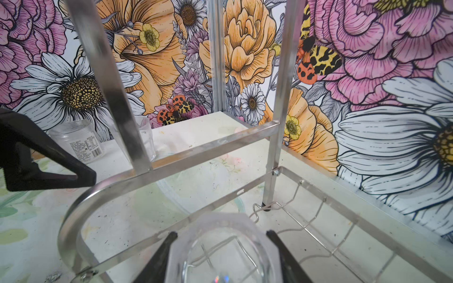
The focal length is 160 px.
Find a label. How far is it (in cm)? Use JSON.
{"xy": [87, 148], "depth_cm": 38.9}
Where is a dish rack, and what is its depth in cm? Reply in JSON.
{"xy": [77, 256], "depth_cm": 12.7}
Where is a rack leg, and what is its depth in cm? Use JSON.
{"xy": [287, 63], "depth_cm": 16.8}
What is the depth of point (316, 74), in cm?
33.0
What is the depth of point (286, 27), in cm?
15.1
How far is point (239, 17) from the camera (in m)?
0.476
